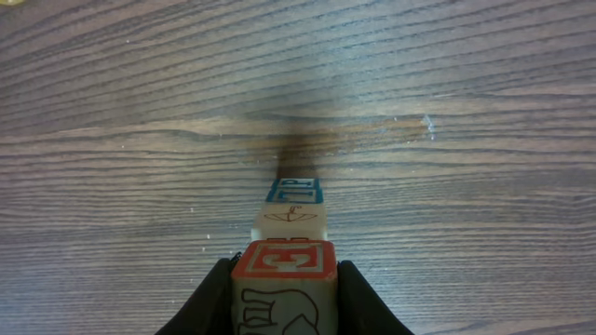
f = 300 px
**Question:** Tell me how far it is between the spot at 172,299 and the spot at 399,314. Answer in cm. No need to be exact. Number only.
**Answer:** 17

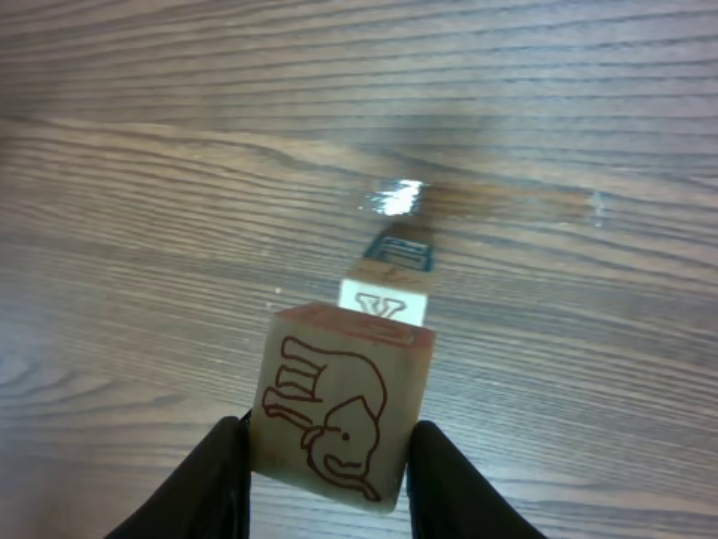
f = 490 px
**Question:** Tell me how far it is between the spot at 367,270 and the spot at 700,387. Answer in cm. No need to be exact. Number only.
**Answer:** 19

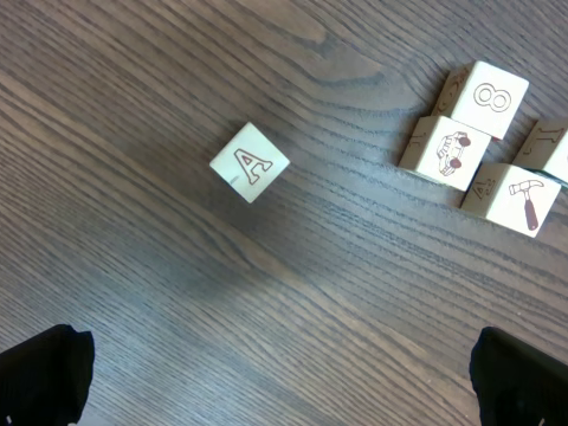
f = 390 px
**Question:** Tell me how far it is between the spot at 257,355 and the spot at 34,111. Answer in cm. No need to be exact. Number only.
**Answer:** 20

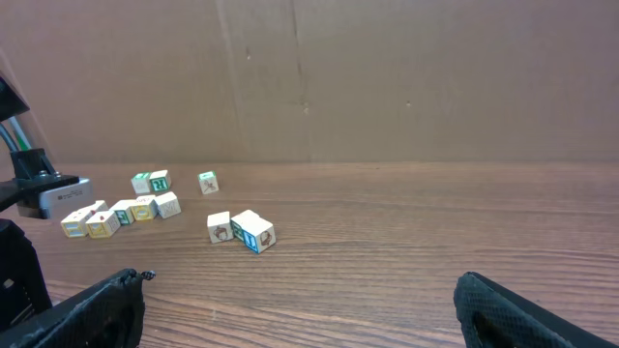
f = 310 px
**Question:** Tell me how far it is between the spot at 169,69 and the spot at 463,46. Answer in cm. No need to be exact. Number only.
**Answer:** 56

